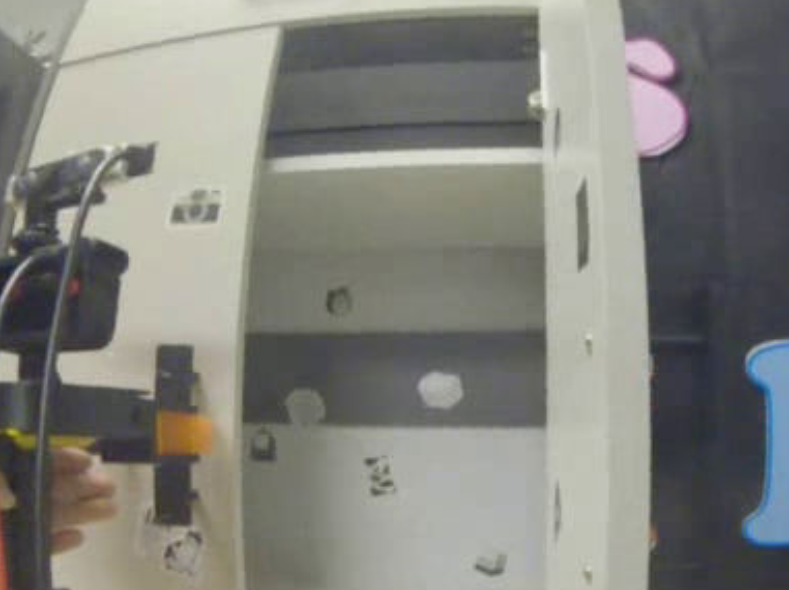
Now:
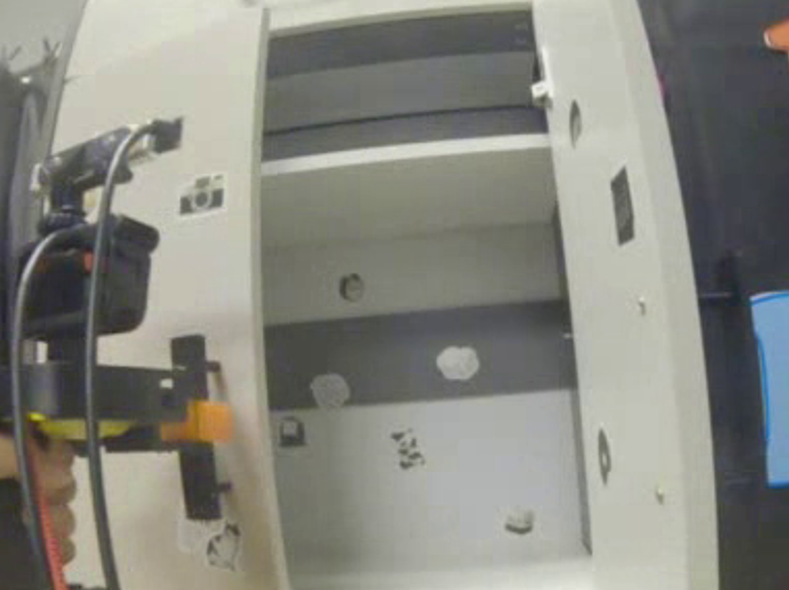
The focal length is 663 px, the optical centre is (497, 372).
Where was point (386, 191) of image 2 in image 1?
[373, 202]
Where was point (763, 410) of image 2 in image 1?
[764, 466]
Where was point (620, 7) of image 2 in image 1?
[599, 10]
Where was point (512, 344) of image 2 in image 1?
[497, 375]
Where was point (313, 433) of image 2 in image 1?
[285, 450]
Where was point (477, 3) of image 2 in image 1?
[480, 5]
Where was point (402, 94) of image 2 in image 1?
[407, 101]
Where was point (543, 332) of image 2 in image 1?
[527, 365]
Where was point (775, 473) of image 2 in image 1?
[769, 532]
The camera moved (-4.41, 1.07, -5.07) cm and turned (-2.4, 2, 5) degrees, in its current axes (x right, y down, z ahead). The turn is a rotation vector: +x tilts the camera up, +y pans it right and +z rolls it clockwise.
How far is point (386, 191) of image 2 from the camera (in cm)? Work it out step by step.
Match in image 1: (373, 202)
Lens distortion: too large to triangulate
Estimated depth ~ 64.9 cm
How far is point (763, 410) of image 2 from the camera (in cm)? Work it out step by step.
Match in image 1: (764, 466)
Lens distortion: too large to triangulate
Estimated depth ~ 85.2 cm
